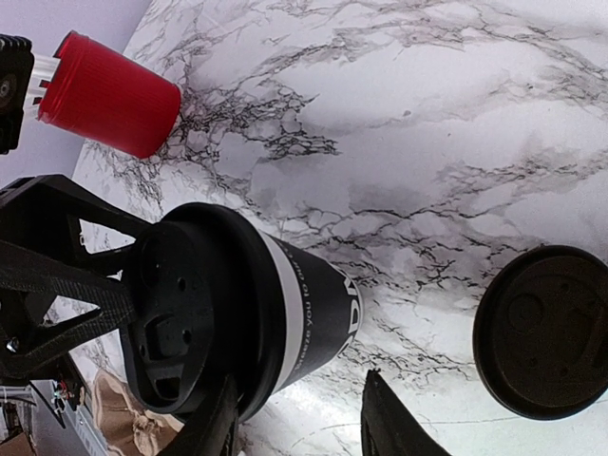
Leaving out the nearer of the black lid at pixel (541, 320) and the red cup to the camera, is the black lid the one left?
No

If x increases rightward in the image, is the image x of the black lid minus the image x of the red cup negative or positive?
Positive

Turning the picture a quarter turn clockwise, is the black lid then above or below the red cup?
Below

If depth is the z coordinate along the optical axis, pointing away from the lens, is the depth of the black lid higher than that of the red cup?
No

